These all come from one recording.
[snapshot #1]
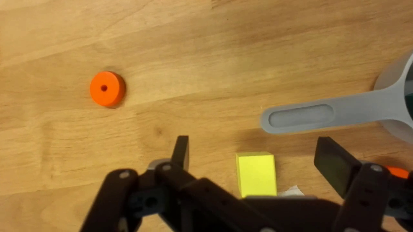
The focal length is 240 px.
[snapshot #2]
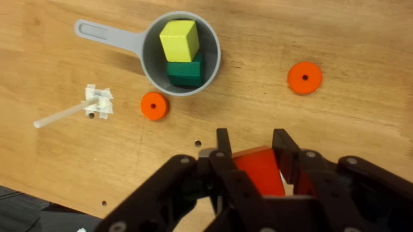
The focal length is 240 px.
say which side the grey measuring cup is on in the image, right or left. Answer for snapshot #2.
Left.

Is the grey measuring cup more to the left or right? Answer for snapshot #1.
Right.

